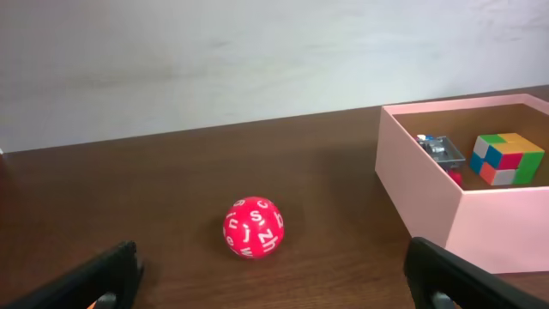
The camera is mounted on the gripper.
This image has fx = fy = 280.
1. Distance of the little multi-coloured puzzle cube located at (506, 159) from the lens? Use m.
~0.342 metres.
2. left or right of the jaws: the little multi-coloured puzzle cube located at (506, 159)
Right.
